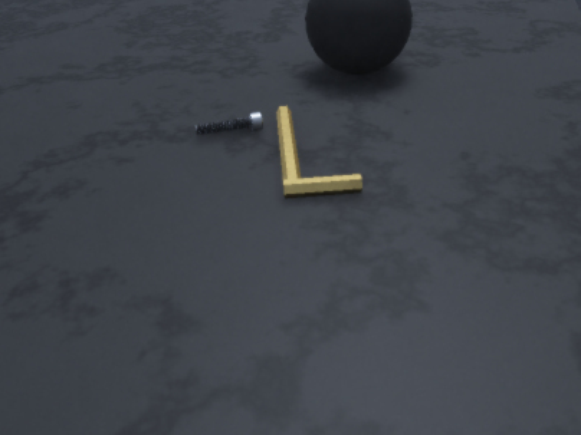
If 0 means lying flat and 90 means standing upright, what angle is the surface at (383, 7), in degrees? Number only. 65
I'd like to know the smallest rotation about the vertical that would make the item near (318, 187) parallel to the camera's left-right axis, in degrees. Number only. 87
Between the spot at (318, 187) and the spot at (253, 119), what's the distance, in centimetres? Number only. 7.2
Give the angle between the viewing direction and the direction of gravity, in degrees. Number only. 56
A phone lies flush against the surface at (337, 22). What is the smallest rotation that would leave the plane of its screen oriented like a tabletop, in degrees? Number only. 78
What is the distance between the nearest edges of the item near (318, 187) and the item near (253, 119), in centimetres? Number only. 0.8
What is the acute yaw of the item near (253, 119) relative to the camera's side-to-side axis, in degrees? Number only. 15
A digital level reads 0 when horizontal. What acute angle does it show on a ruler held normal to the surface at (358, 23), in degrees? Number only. 12
